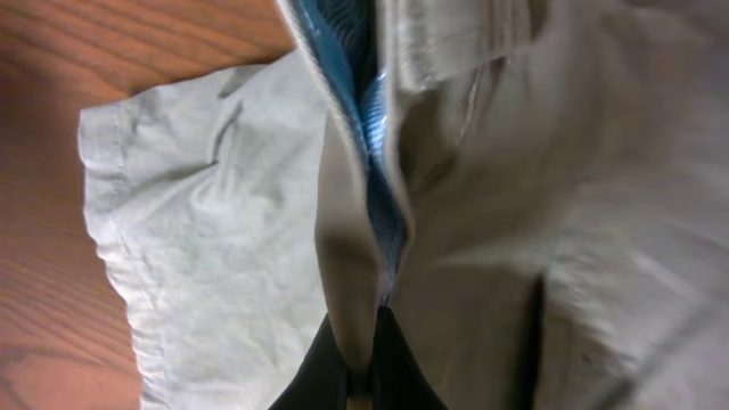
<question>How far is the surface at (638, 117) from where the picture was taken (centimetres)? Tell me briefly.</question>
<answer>The camera sees the surface at (638, 117) at a depth of 16.8cm.</answer>
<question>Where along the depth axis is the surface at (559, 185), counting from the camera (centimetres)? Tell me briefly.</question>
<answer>The camera is separated from the surface at (559, 185) by 17.8cm.</answer>
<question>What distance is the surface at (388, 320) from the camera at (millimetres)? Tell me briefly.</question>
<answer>Looking through the camera, the surface at (388, 320) is about 85mm away.</answer>
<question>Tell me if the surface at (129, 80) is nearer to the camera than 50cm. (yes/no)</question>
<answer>Yes.</answer>
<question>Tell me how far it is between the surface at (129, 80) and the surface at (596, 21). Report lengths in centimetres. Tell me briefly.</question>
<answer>The straight-line distance between the surface at (129, 80) and the surface at (596, 21) is 25.7cm.</answer>
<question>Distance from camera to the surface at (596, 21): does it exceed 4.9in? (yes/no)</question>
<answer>Yes.</answer>
